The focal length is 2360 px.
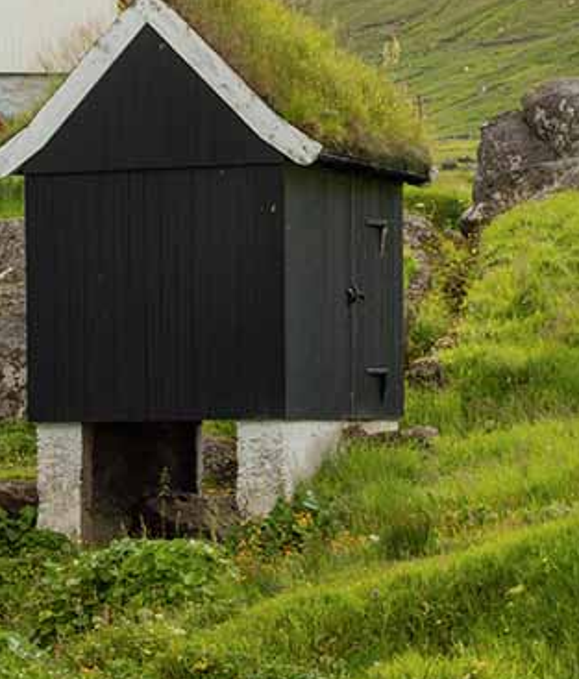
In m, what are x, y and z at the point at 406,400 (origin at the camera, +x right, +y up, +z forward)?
(1.35, -0.71, 27.41)

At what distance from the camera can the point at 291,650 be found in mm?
18259

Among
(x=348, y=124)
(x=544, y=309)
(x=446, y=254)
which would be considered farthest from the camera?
(x=446, y=254)

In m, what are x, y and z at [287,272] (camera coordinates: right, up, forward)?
(-0.02, 0.66, 23.57)

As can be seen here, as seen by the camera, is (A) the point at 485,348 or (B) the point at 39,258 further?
(A) the point at 485,348

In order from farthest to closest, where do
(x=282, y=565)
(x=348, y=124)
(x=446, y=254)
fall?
(x=446, y=254) → (x=348, y=124) → (x=282, y=565)

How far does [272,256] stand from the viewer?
2351 cm

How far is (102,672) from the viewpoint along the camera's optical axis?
17.5 meters

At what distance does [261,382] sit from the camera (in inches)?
926

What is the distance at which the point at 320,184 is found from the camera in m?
24.4

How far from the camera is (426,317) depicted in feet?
106

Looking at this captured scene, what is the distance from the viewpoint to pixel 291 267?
23.7 m

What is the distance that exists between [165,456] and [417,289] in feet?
29.8

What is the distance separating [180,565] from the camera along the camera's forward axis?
20.5 meters

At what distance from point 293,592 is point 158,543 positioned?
192cm

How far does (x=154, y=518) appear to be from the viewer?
1012 inches

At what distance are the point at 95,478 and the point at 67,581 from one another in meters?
4.87

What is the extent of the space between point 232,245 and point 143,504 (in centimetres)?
400

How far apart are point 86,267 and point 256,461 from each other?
2.70 meters

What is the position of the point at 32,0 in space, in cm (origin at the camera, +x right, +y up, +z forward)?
(-577, 759, 5324)

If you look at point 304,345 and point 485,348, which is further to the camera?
point 485,348

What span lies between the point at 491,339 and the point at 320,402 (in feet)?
20.0
